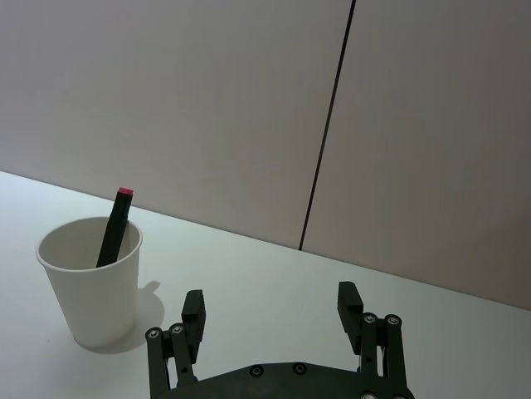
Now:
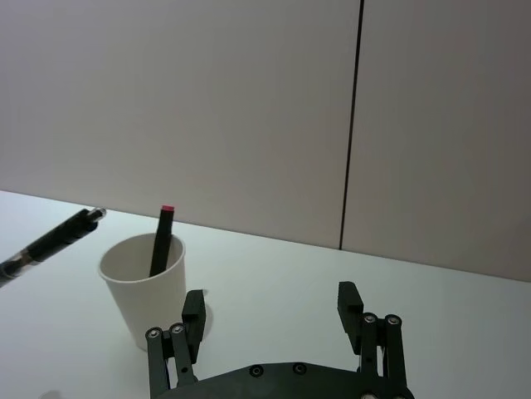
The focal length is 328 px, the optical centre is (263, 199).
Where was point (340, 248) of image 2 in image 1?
[300, 248]
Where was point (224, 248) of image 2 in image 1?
[180, 239]
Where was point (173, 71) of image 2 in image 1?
[143, 41]
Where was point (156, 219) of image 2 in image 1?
[107, 201]
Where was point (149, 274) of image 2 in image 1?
[98, 263]
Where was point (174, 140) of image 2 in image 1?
[136, 118]
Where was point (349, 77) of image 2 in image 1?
[331, 75]
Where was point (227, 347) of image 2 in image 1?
hidden
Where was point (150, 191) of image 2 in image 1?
[102, 170]
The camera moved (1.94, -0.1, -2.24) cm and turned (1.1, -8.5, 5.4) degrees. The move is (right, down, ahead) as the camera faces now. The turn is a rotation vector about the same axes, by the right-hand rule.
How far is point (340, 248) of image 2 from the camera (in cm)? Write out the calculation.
Same point in image 1: (300, 248)
Lens distortion: small
Without the rotation = (300, 248) rotated by (-1.1, 8.5, -5.4) degrees = (356, 250)
Disparity in x = 356 - 340 = 16 px
Pixels from centre = 356 - 263 = 93 px
Depth = (focal length * move right - pixels from centre * move ahead) / disparity = (328 * 1.94 - 93 * (-2.24)) / 16 = (636.32 - (-208.32)) / 16 = 844.64 / 16 = 52.8 cm
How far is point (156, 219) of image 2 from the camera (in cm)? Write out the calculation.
Same point in image 1: (107, 201)
Lens distortion: small
Without the rotation = (107, 201) rotated by (-1.1, 8.5, -5.4) degrees = (164, 219)
Disparity in x = 164 - 156 = 8 px, too small to triangulate
Depth by eye ≈ 63.7 cm
